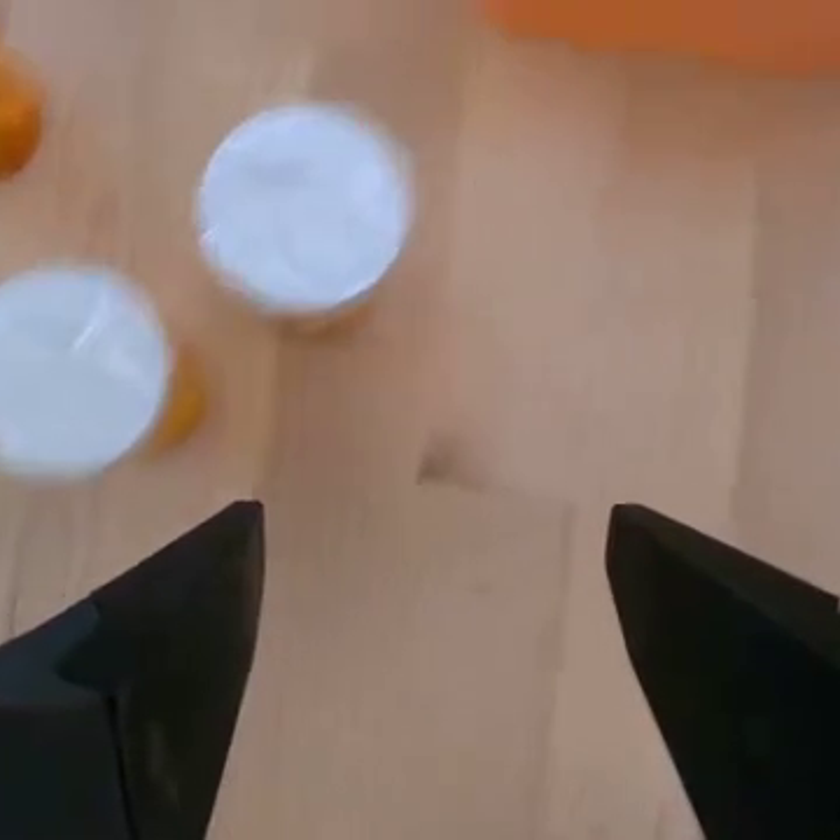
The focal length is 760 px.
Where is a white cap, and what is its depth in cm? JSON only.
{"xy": [304, 190], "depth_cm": 15.8}
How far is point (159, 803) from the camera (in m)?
0.074
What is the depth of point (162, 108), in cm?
22.5
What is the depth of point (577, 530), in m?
0.226
